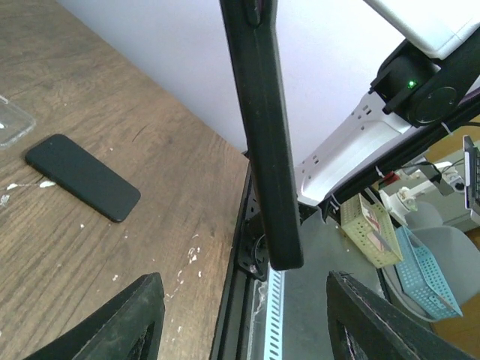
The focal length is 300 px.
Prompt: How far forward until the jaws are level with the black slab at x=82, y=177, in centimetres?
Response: Estimated 29.7 centimetres.

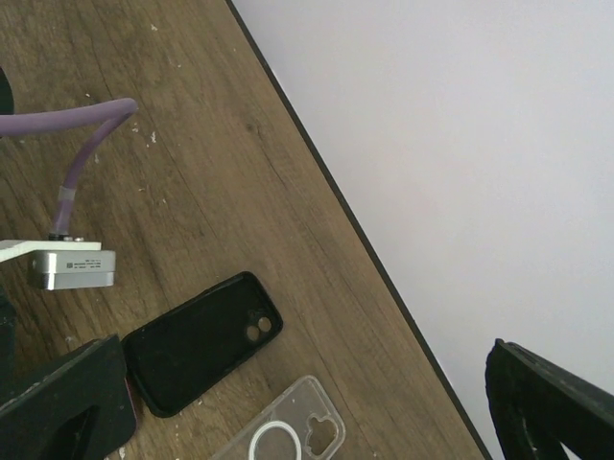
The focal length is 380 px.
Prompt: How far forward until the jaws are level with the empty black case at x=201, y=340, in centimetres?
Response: Estimated 19.5 centimetres.

